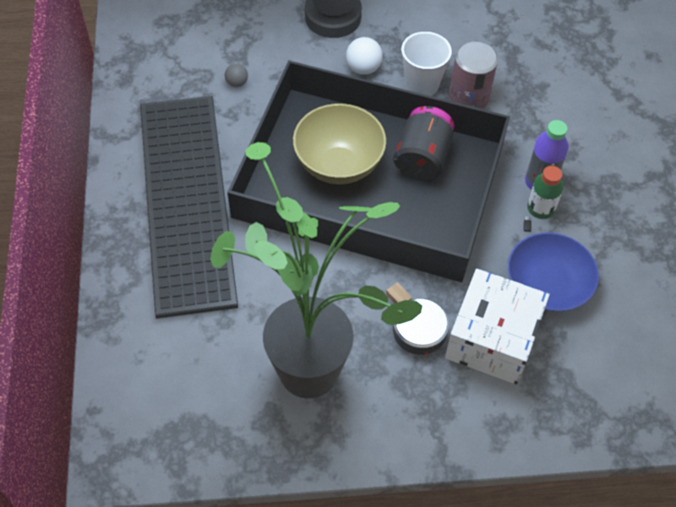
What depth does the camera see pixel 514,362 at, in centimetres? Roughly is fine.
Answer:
146 centimetres
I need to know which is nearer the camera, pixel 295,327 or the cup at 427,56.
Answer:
Pixel 295,327
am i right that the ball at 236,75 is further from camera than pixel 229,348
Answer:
Yes
